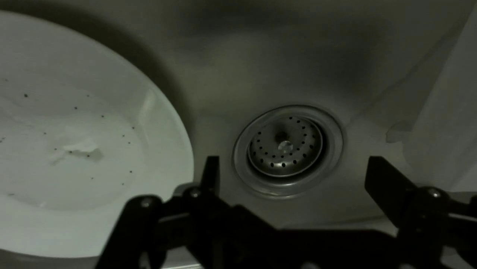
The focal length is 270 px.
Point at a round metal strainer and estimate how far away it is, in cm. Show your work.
Pixel: (285, 147)
Endpoints: (251, 162), (320, 132)
Span in pixels = sqrt((320 - 251)^2 + (162 - 132)^2) = 75 px
True span: about 7.7 cm
Depth = focal length * true span / span in pixels = 270 * 7.7 / 75 = 27.7 cm
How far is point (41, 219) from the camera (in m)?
0.269
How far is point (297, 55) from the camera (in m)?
0.220
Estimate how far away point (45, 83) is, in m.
0.196
